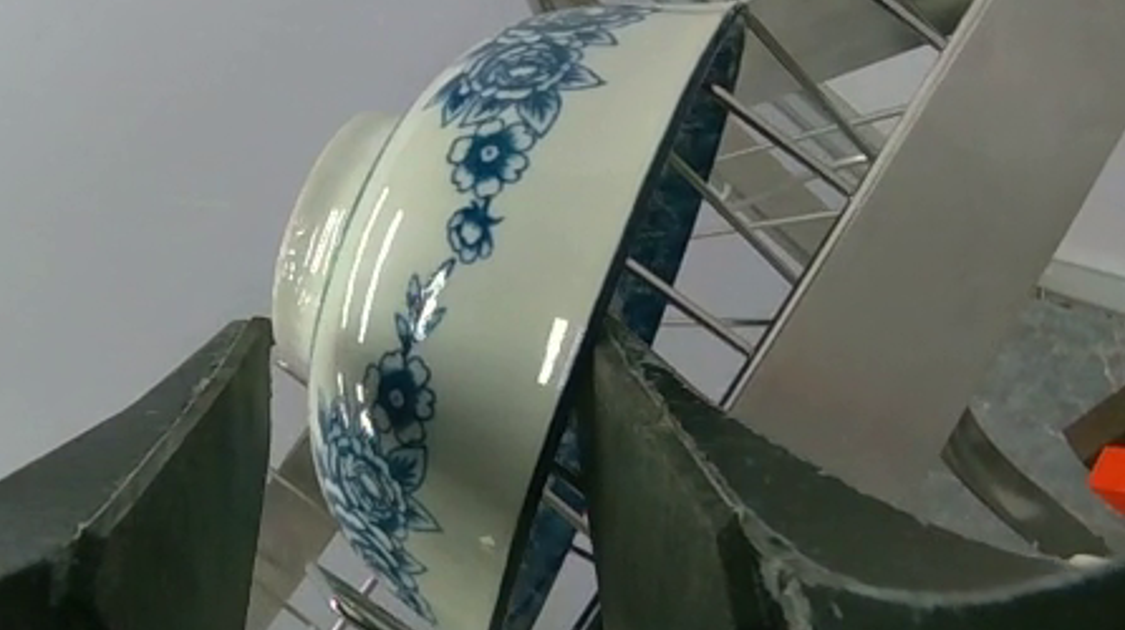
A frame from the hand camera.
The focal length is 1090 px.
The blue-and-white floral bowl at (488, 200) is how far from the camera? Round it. Looks like 15 cm.
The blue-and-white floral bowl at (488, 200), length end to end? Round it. Probably 9 cm.
